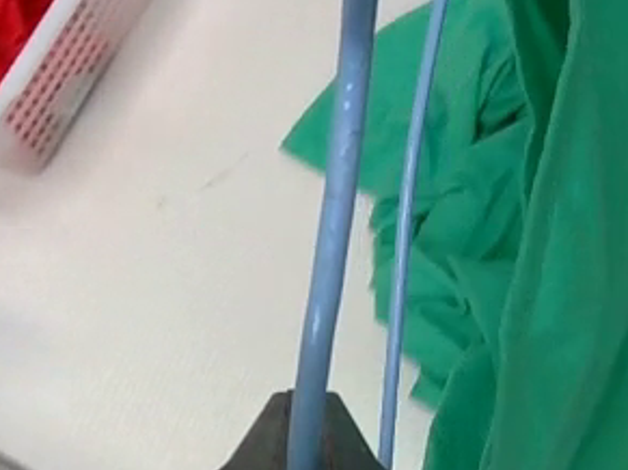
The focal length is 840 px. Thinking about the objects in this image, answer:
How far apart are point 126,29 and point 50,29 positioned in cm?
11.7

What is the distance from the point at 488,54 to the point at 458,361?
187mm

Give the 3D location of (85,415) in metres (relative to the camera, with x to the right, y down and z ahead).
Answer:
(-0.151, 0.119, 0.547)

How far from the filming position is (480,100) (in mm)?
512

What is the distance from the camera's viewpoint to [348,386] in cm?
50.6

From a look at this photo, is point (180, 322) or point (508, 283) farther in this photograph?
point (180, 322)

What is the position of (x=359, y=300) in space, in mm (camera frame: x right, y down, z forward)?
(28, 42, 527)

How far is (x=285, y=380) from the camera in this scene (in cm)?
51.9

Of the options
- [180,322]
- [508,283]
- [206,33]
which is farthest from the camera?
[206,33]

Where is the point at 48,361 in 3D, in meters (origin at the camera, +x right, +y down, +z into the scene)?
(-0.182, 0.087, 0.571)

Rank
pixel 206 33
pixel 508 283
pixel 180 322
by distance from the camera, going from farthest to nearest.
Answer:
pixel 206 33 → pixel 180 322 → pixel 508 283

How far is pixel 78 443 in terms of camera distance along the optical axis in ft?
1.773

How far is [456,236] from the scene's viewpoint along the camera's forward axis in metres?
0.493

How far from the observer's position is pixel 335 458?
0.346 feet

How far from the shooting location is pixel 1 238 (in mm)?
626

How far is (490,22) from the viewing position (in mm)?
520

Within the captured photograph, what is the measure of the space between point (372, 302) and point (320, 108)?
147 mm

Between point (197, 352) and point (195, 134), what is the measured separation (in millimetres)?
165

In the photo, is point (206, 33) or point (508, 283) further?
point (206, 33)

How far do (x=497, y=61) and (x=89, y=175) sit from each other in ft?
0.999

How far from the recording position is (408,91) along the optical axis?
566 millimetres

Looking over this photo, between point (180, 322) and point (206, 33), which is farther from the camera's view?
point (206, 33)

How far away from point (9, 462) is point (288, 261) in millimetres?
228
